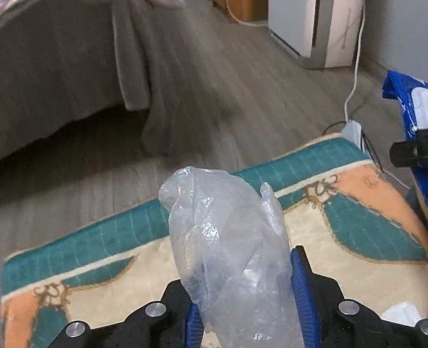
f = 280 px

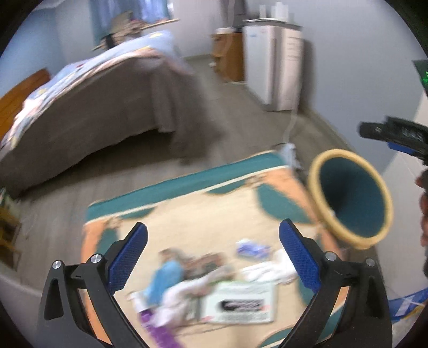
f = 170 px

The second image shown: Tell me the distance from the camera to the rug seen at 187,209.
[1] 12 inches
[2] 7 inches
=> [1]
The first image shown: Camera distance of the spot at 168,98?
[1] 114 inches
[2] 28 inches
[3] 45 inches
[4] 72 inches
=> [2]
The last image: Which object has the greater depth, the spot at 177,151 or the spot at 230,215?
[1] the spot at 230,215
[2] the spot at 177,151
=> [2]
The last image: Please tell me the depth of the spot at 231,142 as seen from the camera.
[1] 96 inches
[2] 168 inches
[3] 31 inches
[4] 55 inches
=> [3]
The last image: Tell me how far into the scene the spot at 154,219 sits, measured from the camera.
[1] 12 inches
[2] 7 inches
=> [1]
